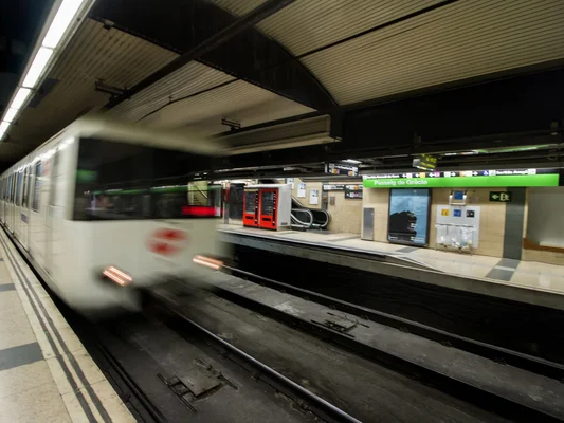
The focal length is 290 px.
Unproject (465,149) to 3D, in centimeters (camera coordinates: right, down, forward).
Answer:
(276, -94, 460)

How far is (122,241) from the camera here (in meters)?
3.44

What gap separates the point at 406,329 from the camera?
18.1 ft

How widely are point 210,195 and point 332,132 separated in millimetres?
2591

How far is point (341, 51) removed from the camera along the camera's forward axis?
397 centimetres

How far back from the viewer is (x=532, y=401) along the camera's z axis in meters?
3.71

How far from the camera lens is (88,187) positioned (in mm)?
3177

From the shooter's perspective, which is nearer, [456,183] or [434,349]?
[434,349]

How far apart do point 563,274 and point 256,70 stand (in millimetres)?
8960

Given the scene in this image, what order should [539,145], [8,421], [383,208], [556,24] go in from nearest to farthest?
[8,421], [556,24], [539,145], [383,208]

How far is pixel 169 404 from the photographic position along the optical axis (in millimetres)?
2920

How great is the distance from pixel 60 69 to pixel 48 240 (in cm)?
282

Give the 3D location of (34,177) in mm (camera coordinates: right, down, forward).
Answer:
(-4369, -605, 4988)

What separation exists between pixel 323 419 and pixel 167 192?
318cm

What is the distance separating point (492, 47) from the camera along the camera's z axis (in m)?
3.55

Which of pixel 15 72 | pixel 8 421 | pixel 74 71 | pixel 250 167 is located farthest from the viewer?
pixel 250 167

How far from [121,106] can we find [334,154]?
4553 millimetres

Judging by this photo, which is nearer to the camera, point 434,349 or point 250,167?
point 434,349

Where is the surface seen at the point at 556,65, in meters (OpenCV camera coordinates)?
(3.09, -1.66, 3.48)

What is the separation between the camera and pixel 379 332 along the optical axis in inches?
211

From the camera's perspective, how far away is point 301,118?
221 inches

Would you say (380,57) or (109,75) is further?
(109,75)

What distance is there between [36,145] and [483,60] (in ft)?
50.2
